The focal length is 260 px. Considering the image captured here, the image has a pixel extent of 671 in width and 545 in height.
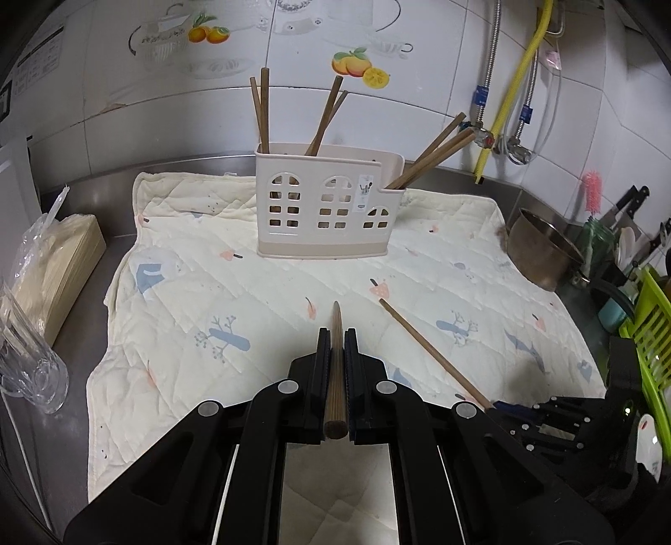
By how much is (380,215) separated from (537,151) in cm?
53.8

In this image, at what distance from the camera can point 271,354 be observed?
0.763 ft

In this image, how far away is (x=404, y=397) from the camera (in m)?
0.07

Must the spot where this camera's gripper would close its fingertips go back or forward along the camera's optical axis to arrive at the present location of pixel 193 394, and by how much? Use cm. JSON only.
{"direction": "forward", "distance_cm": 5.1}

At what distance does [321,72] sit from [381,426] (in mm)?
426

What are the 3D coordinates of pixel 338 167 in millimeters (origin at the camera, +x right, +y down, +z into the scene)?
(1, -116, 275)

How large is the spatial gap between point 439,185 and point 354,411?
1.618 ft

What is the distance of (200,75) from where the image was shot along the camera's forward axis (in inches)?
10.11

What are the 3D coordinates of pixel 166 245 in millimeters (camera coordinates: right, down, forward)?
(-247, -36, 311)

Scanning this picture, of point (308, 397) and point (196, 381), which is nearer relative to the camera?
point (308, 397)

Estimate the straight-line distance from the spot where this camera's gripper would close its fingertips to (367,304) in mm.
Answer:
176

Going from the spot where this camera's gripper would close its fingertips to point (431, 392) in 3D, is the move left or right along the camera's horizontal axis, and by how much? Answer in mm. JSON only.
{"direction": "right", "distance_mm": 91}

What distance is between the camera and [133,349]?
0.19m

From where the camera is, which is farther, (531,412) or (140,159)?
(140,159)

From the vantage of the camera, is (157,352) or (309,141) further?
(309,141)

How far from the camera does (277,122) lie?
347mm

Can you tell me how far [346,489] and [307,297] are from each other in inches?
8.29

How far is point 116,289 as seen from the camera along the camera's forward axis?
0.744ft

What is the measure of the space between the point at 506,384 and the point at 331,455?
0.675ft

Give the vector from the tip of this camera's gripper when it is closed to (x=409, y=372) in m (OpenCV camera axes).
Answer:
(0.072, 0.066, 0.105)

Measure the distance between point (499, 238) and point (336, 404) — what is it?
1.907 ft

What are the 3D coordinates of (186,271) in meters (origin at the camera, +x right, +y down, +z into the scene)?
(-0.195, 0.001, 0.291)

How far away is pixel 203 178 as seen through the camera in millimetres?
325

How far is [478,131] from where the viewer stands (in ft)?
1.24

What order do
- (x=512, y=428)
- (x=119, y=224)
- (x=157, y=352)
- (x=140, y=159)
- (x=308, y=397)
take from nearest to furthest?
1. (x=308, y=397)
2. (x=512, y=428)
3. (x=157, y=352)
4. (x=140, y=159)
5. (x=119, y=224)

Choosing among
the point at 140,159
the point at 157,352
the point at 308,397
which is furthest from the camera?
the point at 140,159

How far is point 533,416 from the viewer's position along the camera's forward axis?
16.2 cm
